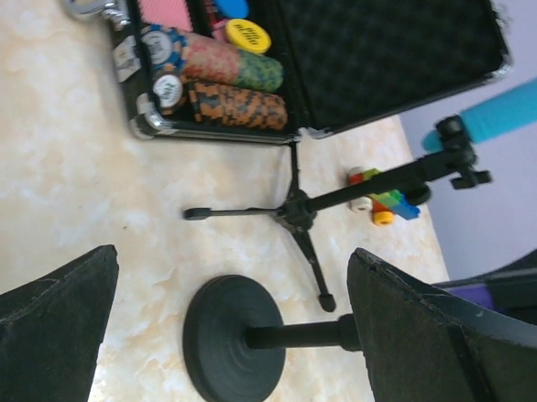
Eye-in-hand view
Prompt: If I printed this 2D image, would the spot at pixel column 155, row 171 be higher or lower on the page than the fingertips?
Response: higher

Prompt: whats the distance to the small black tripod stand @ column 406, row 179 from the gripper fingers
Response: about 22.9 cm

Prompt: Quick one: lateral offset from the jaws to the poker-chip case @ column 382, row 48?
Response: right: 17.0 cm

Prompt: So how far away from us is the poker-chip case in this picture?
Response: about 43.5 cm

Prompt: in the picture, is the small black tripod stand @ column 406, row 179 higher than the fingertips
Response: yes

